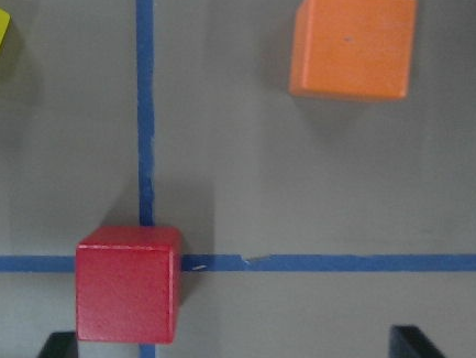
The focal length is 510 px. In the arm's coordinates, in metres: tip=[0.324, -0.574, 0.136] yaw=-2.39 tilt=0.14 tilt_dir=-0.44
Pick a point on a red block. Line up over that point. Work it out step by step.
Red block: at (126, 283)
Going straight down, the gripper lands at: (226, 259)
Offset right in the image ~ -0.049 m
Offset up in the image ~ -0.002 m
Image right, in the arm's axes = (cos(yaw), sin(yaw)) = (cos(-2.39), sin(-2.39)) = (-0.731, -0.683)
Image up, in the arm's axes = (-sin(yaw), cos(yaw)) = (0.683, -0.731)
Move = offset right * image right + offset up * image up = -0.049 * (-0.731, -0.683) + (-0.002) * (0.683, -0.731) = (0.034, 0.035) m
Goal = tip + move = (0.324, -0.574) + (0.034, 0.035) = (0.358, -0.539) m
Distance to move = sqrt(0.034**2 + 0.035**2) = 0.049 m
Already lined up (within 0.02 m)? 0.049 >= 0.02, so no
